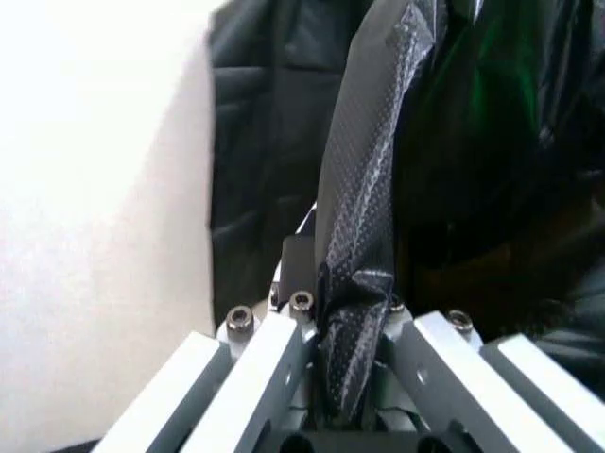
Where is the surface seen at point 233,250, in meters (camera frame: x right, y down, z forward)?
(-0.077, 0.019, 0.355)

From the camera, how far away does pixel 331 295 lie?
8.6 cm

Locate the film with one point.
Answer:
(364, 170)

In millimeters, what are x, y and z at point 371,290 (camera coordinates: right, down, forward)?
(20, 13, 86)

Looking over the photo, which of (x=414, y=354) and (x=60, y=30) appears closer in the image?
(x=414, y=354)

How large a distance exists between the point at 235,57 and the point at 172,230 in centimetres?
18.3

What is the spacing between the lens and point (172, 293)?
401mm

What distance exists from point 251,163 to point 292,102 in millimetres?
73

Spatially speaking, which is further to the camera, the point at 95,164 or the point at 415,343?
the point at 95,164

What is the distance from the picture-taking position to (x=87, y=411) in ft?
1.33

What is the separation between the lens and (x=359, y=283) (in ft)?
0.28

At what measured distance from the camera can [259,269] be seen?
15.83 inches

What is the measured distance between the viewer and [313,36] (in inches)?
13.66

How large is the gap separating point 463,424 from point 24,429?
521 mm

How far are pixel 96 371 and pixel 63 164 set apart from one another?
0.20 metres

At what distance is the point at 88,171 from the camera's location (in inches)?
12.91

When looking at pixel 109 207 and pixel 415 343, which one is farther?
pixel 109 207

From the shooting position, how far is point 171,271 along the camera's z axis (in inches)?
15.48
